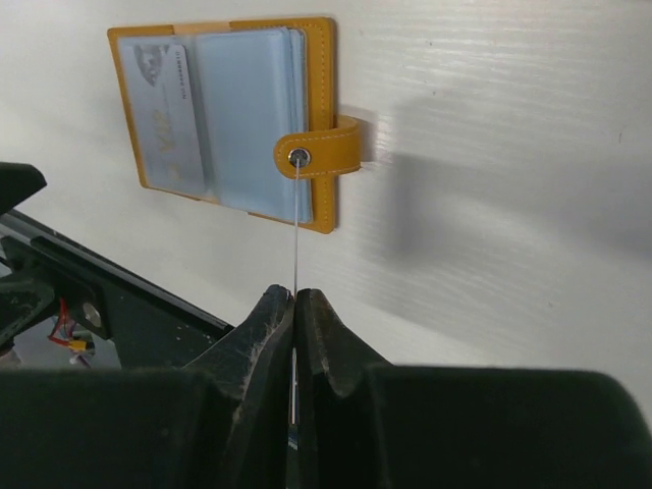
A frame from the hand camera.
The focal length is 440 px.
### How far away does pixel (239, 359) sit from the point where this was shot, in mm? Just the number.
82

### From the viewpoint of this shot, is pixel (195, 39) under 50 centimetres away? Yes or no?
Yes

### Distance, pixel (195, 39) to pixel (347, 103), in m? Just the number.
0.092

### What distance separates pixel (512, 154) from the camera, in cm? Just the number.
17.6

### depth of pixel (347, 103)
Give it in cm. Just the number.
20.4

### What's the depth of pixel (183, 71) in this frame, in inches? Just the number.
9.3

